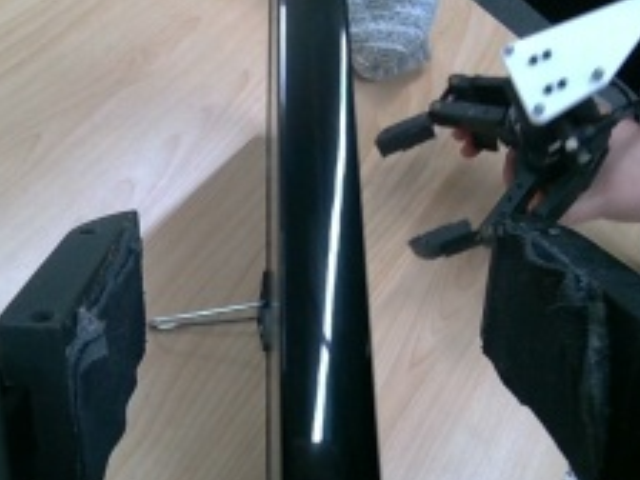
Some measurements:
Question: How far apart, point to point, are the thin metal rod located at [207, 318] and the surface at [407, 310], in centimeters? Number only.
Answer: 14.2

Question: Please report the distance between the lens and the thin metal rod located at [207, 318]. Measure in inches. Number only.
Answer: 14.9

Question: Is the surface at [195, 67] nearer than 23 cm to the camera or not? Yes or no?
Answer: no

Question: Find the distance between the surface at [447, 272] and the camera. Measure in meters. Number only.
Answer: 0.465

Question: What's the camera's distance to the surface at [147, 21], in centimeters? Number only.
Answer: 45.3

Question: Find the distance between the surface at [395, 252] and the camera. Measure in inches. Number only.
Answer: 17.9

